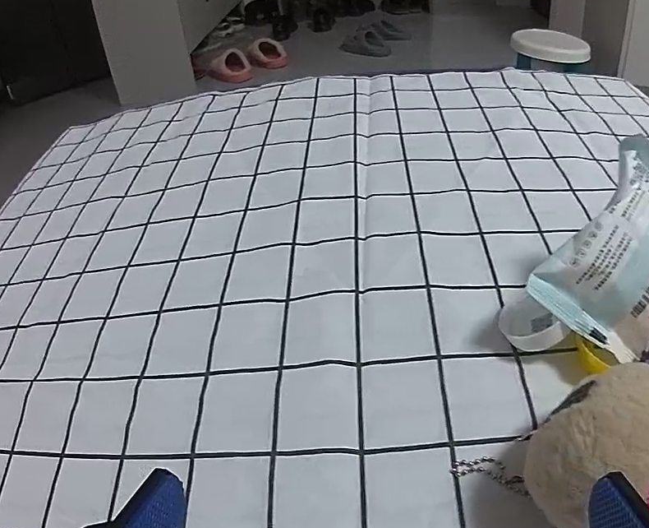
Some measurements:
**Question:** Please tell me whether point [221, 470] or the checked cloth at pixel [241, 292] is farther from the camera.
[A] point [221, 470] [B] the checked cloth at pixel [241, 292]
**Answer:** B

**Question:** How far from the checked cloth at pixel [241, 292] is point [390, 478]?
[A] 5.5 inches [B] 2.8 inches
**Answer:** A

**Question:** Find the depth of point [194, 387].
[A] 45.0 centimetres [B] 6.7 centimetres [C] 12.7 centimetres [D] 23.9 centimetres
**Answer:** D

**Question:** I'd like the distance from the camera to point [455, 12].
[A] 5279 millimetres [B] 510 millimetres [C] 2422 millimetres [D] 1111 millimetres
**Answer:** C

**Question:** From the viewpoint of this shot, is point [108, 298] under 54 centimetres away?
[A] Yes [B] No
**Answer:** A

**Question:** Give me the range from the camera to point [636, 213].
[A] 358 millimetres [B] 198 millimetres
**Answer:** B

